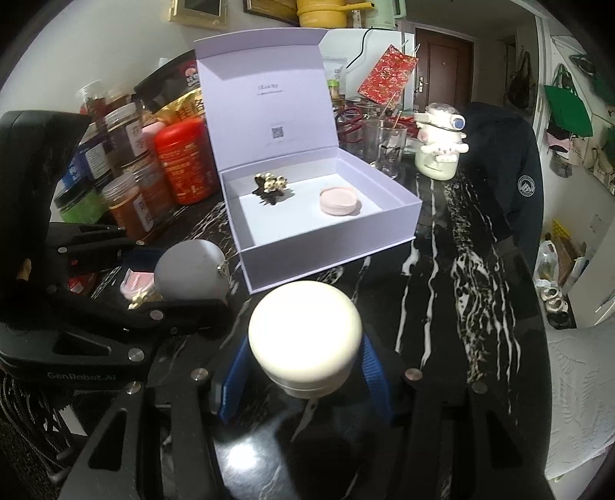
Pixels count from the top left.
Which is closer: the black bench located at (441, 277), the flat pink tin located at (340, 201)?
Closer: the black bench
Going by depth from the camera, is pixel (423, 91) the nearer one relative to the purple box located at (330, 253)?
No
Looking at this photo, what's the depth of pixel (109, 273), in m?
Looks like 0.291 m.
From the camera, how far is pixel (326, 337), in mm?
96 mm, roughly.
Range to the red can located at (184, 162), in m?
It's 0.342 m away.
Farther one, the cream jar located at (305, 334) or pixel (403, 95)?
Pixel (403, 95) is farther.
